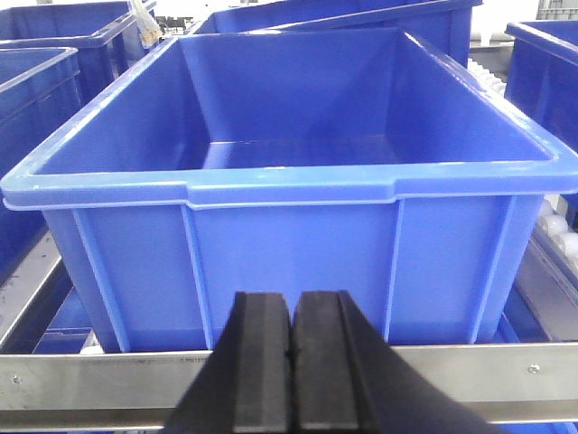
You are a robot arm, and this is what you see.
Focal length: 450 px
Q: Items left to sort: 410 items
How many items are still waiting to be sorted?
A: There are 410 items left to sort.
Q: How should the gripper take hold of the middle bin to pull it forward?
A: Grip the front rim firmly near its centre and pull slowly and straight so the bin doesn't twist.
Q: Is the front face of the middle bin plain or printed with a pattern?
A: Plain, with no print
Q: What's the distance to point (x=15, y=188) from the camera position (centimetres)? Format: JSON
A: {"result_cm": 26.7}
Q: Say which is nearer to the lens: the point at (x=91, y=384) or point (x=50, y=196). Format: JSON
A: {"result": "point (x=50, y=196)"}
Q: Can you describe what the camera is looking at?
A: A large, empty blue bin sits in the middle of the view, resting on a metal frame with a bar running across the front. Other blue bins are partly visible around it, and the dark gripper reaches in from the bottom of the picture.
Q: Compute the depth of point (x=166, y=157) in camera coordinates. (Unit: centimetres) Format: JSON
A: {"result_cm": 56.3}
